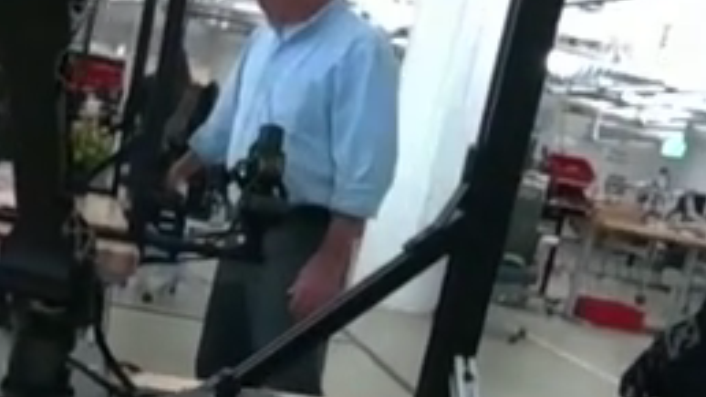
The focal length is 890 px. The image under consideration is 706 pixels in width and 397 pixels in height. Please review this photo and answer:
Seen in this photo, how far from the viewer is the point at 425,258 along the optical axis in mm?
822

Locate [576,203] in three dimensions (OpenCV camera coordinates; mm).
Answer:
(1183, 46, 5260)

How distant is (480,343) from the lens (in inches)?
33.23

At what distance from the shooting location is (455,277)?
82.9 cm

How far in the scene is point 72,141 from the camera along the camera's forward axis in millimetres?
582

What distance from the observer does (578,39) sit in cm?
523.8

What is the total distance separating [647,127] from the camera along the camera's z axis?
5244mm

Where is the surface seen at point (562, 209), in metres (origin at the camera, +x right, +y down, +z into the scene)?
(1.114, 0.076, 5.265)

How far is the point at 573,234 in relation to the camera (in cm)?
526.0

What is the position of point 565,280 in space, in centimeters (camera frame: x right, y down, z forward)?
(113.7, 47.0, 525.1)

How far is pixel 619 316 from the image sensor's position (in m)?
5.24

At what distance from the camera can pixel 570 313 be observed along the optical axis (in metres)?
5.23
